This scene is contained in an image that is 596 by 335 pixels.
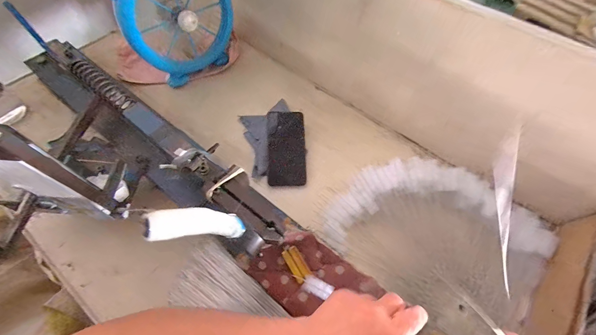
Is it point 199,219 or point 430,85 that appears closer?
point 199,219

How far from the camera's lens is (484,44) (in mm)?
379

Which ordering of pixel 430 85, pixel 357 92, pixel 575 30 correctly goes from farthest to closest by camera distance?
1. pixel 575 30
2. pixel 357 92
3. pixel 430 85

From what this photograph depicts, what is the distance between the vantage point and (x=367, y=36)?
0.487 metres

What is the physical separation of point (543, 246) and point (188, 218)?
0.551 meters

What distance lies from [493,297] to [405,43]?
44.0 cm

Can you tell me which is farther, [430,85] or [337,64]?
[337,64]

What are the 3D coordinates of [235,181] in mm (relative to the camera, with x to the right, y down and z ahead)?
(-80, 18, 335)

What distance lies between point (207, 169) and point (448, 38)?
409 millimetres

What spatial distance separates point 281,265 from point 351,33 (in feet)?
1.464

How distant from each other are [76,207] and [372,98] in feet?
1.776

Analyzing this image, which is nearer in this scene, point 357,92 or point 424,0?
point 424,0

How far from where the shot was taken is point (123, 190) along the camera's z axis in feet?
1.329

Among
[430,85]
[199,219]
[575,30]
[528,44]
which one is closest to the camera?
[199,219]

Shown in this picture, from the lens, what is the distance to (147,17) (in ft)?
1.736

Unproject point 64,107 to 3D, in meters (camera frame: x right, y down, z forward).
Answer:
(-0.517, -0.134, 0.583)

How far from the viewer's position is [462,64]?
1.387 ft

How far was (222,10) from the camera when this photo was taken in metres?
0.593

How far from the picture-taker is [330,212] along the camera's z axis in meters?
0.470

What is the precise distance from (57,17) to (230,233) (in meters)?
0.904

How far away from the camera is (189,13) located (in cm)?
51.1

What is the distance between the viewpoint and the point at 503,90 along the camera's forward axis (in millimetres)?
413

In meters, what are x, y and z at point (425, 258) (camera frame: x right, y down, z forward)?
(0.219, 0.156, 0.452)
